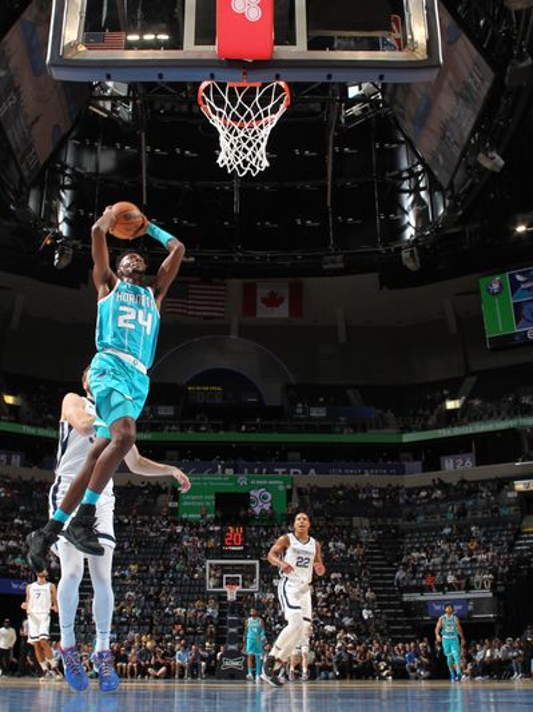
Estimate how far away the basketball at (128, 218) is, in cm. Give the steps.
Edges: (128, 201), (128, 240)
Actual size ≈ 28.1 cm
Size in pixels = 240 − 201 = 39 px
Focal length ≈ 830 px
Depth = focal length × actual size ÷ size in pixels = 830 × 28.1 ÷ 39 = 598.0 cm
